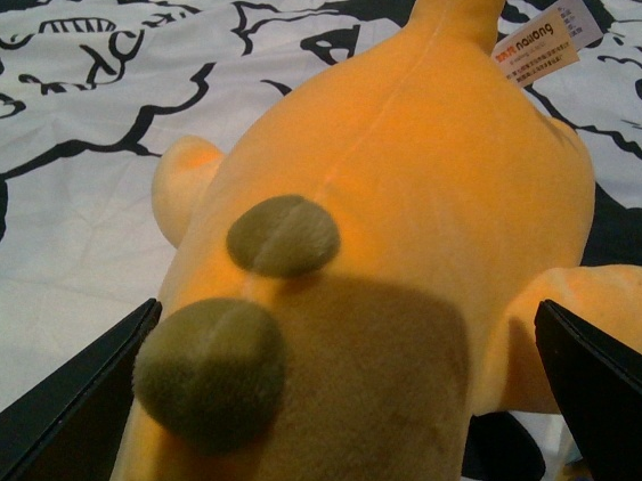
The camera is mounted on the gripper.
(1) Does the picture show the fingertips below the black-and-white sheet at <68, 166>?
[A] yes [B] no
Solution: [A] yes
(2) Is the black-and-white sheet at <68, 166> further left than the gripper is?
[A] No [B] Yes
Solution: [B] Yes
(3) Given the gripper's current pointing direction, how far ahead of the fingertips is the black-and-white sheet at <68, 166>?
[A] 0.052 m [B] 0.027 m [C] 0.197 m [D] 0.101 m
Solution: [C] 0.197 m
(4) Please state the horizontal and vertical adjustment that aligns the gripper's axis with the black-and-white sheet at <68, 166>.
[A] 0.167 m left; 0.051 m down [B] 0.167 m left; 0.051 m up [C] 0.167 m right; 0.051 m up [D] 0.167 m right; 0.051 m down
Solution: [A] 0.167 m left; 0.051 m down
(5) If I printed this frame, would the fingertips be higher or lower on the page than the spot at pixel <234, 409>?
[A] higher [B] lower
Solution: [A] higher
